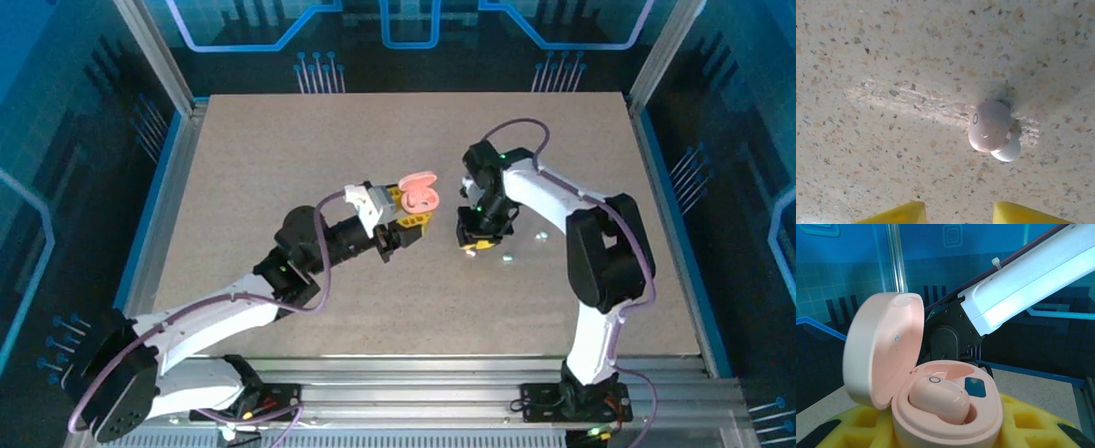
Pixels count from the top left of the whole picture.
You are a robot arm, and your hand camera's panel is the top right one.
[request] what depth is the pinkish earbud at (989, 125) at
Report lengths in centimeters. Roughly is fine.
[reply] Roughly 11 cm.
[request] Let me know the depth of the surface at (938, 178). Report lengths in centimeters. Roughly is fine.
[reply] Depth: 15 cm.
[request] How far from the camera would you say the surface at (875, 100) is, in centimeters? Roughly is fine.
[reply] Looks like 13 cm.
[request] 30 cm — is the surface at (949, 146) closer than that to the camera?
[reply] yes
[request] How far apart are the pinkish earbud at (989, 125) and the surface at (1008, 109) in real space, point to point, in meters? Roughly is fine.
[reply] Estimated: 0.01 m.
